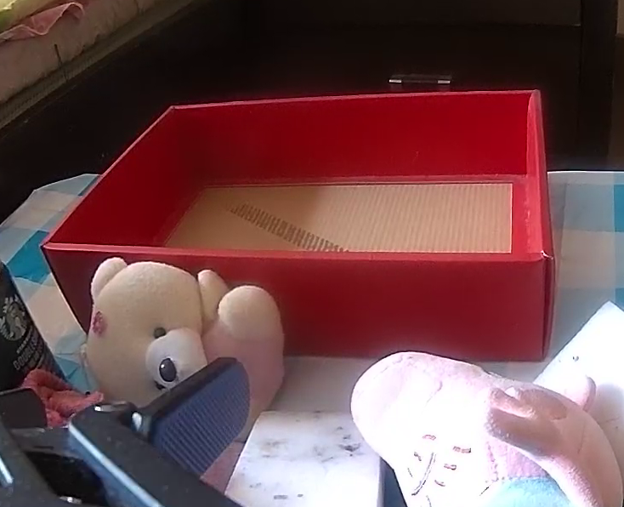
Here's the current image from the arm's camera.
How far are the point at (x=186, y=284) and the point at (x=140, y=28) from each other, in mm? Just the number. 534
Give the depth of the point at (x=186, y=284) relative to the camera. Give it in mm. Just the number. 311
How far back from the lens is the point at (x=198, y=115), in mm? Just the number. 477
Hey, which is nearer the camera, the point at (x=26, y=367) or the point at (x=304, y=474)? point at (x=304, y=474)
